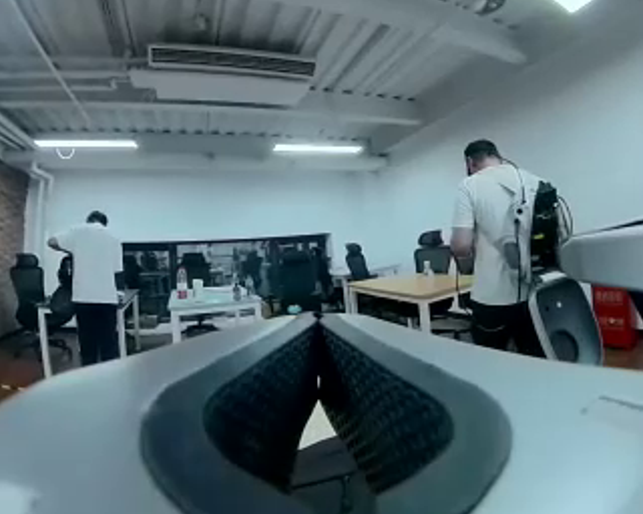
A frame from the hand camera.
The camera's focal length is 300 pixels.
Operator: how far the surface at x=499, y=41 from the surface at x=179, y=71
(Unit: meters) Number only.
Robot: 2.902
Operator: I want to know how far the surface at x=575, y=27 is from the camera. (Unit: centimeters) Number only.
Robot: 165.7
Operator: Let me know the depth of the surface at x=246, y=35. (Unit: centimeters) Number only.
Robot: 209.3
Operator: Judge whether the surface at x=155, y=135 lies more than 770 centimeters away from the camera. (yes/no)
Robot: No.
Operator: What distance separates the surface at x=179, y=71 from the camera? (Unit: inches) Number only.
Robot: 80.4
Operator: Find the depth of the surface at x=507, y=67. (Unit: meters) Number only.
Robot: 2.441
